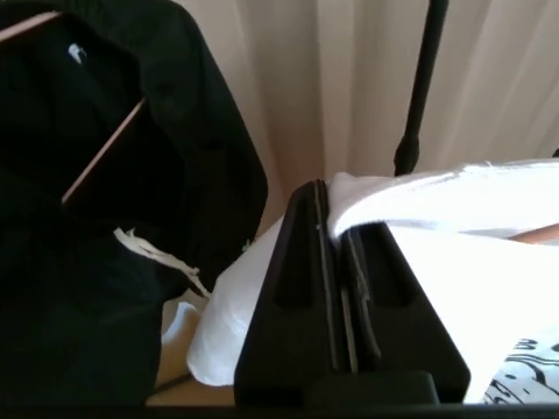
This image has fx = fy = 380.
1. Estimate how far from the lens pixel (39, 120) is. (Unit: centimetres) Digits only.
35
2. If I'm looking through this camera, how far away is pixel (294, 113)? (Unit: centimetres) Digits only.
80
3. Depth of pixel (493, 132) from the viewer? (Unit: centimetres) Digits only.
107
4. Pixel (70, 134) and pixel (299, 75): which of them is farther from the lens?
pixel (299, 75)
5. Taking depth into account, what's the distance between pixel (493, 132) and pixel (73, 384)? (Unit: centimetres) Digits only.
115
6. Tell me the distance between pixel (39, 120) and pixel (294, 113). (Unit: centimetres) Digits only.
53
